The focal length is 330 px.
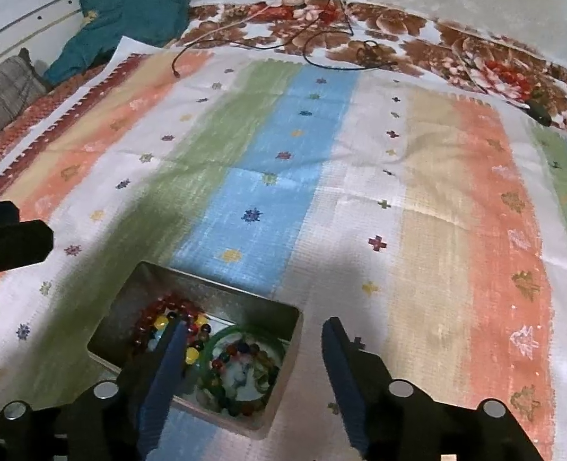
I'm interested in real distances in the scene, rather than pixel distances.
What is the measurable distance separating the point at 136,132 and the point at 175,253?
27.2 cm

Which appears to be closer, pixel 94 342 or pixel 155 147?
pixel 94 342

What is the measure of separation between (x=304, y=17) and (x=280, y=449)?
976mm

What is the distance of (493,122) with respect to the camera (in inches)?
19.94

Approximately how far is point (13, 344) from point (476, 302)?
1.598 ft

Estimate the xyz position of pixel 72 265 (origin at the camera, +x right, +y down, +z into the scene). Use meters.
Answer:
(-0.236, 0.037, 0.311)

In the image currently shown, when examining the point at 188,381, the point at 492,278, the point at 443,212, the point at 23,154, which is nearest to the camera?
the point at 188,381

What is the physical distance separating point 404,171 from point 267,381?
0.308 m

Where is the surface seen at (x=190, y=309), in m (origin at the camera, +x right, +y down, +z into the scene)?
(-0.082, 0.069, 0.273)

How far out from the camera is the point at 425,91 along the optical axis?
0.566 metres

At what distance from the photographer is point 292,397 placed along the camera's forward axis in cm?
23.3

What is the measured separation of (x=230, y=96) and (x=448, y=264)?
44.2cm

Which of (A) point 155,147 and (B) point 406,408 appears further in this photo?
(A) point 155,147

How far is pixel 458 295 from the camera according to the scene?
0.947 feet

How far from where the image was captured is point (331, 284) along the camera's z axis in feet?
0.989

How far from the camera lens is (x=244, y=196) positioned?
14.94 inches

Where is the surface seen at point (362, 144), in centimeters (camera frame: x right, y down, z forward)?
(11.3, -12.2, 44.3)

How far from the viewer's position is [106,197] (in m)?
0.383

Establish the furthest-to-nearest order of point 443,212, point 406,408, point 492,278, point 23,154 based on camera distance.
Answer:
point 23,154 > point 443,212 > point 492,278 > point 406,408

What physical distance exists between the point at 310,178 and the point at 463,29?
0.756 meters

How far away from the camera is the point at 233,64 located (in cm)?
63.2

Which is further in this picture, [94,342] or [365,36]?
[365,36]

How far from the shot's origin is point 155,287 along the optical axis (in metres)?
0.265
